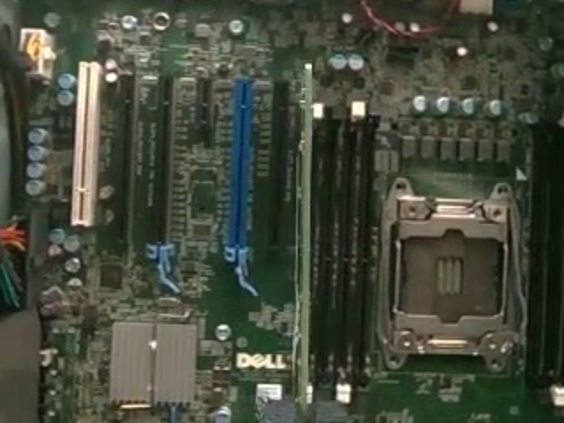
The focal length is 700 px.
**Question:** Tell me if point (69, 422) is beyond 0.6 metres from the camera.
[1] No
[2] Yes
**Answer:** [1]

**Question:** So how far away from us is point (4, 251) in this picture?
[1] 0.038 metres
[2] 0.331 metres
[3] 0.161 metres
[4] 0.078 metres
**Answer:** [2]

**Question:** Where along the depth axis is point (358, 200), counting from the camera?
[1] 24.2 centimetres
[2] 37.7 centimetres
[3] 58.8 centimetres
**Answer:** [2]

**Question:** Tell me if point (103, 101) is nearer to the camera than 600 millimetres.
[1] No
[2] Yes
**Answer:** [2]

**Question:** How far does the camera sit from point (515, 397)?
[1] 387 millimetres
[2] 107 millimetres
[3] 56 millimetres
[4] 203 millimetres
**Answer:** [1]

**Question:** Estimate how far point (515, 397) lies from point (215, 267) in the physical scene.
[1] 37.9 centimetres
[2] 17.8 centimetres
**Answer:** [2]

